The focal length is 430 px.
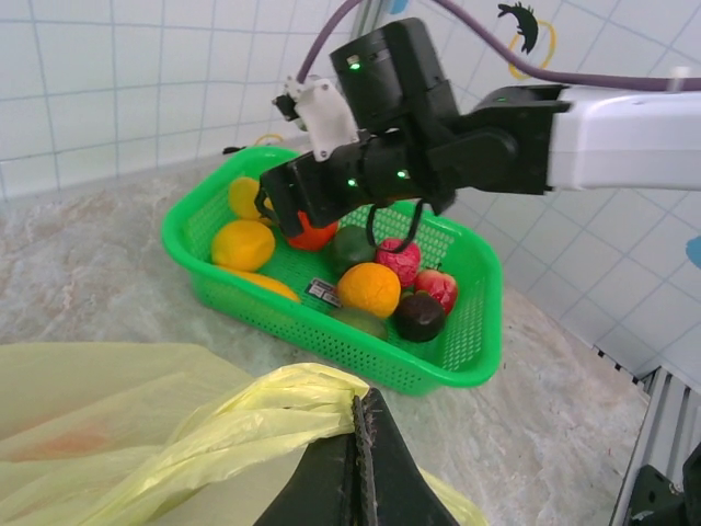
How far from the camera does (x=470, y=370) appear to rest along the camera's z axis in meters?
0.416

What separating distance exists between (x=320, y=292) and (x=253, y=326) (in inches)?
4.08

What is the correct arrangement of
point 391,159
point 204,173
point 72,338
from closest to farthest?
point 391,159
point 72,338
point 204,173

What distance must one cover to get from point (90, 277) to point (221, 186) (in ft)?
0.581

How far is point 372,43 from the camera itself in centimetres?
28.8

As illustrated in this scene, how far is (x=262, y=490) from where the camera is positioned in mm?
348

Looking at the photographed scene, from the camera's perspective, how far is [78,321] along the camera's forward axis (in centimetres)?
43.2

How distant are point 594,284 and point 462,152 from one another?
1.755 ft

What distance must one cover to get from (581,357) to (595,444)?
141 millimetres

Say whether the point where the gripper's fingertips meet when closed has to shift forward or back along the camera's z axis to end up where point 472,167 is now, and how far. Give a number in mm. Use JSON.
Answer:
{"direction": "forward", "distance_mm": 186}

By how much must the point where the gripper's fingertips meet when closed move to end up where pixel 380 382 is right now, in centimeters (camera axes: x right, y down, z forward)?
(3.4, 9.8, 38.4)

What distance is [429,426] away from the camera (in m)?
0.470

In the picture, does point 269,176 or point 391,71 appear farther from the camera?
point 269,176

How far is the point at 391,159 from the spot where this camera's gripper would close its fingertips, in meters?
0.254

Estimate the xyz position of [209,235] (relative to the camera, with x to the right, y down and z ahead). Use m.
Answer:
(-0.166, -0.036, 0.512)

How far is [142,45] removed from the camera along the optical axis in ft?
1.763

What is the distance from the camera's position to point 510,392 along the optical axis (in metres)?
0.540

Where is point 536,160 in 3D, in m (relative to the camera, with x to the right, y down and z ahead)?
(0.119, -0.066, 0.272)

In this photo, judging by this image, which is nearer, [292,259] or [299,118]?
[299,118]

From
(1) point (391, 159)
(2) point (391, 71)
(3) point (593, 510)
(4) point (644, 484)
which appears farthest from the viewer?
(4) point (644, 484)

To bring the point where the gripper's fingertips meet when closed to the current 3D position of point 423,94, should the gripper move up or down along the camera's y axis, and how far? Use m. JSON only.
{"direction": "up", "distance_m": 0.149}

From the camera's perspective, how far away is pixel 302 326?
442 millimetres

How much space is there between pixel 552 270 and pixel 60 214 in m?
0.735

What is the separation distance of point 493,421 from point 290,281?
0.977 feet

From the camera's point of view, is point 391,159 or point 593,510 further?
point 593,510

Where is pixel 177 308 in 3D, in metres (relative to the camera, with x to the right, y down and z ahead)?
(-0.191, 0.048, 0.478)

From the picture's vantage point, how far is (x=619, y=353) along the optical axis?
27.74 inches
